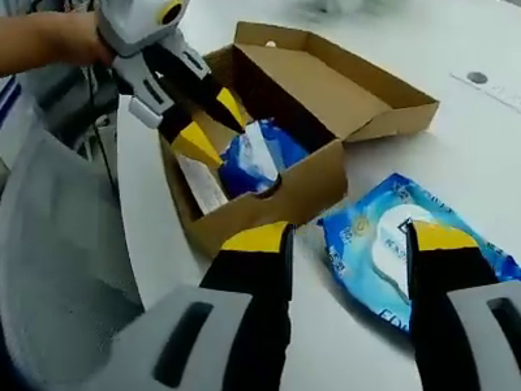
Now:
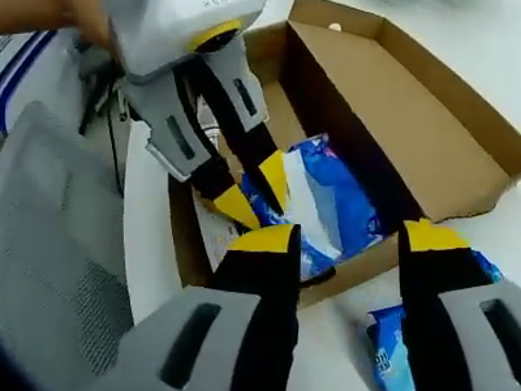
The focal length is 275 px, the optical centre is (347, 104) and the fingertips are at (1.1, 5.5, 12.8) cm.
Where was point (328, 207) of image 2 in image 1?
[277, 155]
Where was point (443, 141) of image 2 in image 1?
[357, 105]
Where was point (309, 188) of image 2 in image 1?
[265, 144]
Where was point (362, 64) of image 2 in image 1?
[296, 67]
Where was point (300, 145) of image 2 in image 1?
[254, 121]
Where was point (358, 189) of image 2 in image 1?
[298, 145]
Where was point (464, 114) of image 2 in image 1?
[377, 88]
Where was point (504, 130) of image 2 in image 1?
[407, 91]
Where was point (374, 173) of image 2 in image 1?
[307, 133]
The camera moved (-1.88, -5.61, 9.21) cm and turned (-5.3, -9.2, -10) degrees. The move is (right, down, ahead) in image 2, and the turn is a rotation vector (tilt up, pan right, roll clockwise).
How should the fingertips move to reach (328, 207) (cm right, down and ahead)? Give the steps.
In image 1: (277, 155)
Lens distortion: small
Without the rotation = (277, 155) rotated by (5.3, 9.2, 10) degrees = (318, 119)
Parallax in y = 119 - 207 = -88 px
Pixels from centre = 119 - 104 = 15 px
Depth = (focal length × move down - pixels from centre × move ahead) / parallax = (275 × (-5.61) - 15 × 9.21) / (-88) = (-1542.75 - 138.15) / (-88) = -1680.9 / (-88) = 19.1 cm
Right of the camera ≈ -1.4 cm
Down from the camera ≈ 7.5 cm
From the fingertips = (right, down, depth) - fingertips = (-1.4, 7.5, 19.1) - (1.1, 5.5, 12.8) = (-2.5, 2.0, 6.3) cm
Would the fingertips close on that exact spot? no
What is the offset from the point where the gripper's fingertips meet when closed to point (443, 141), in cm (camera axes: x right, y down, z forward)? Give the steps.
In image 1: (357, 105)
Lens distortion: small
Without the rotation = (357, 105) rotated by (5.3, 9.2, 10) degrees = (404, 85)
Parallax in y = 85 - 141 = -56 px
Pixels from centre = 85 - 104 = -19 px
Depth = (focal length × move down - pixels from centre × move ahead) / parallax = (275 × (-5.61) - (-19) × 9.21) / (-56) = (-1542.75 - (-174.99)) / (-56) = -1367.76 / (-56) = 24.4 cm
Right of the camera ≈ 8.9 cm
Down from the camera ≈ 3.4 cm
From the fingertips = (right, down, depth) - fingertips = (8.9, 3.4, 24.4) - (1.1, 5.5, 12.8) = (7.8, -2.1, 11.6) cm
Would the fingertips close on that exact spot? no
